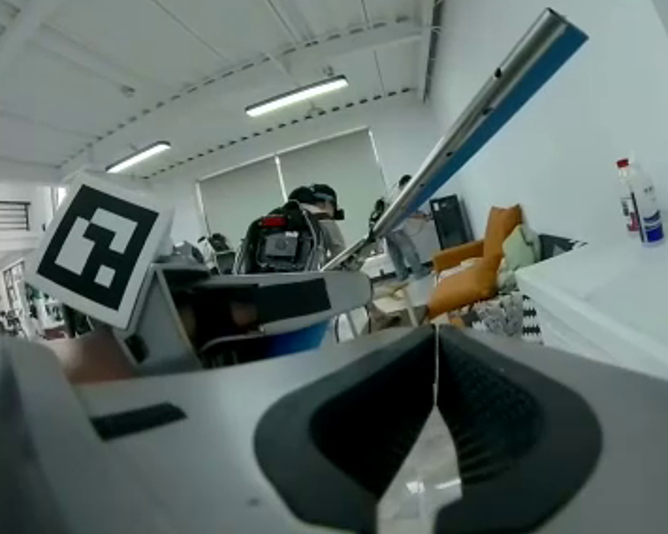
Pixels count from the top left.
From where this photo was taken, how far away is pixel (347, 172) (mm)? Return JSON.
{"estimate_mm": 4305}
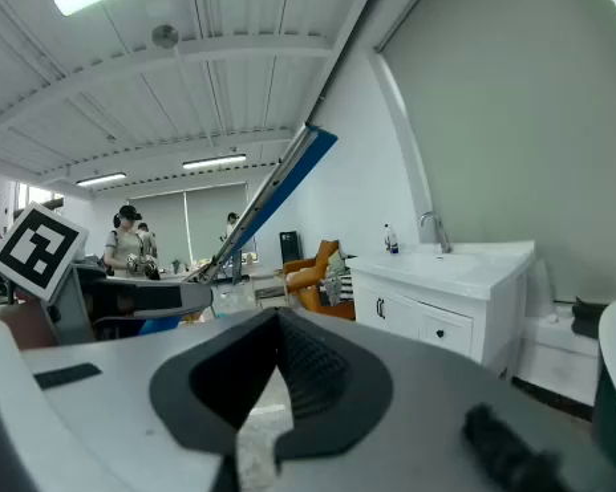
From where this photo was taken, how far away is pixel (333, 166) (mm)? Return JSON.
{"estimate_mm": 2469}
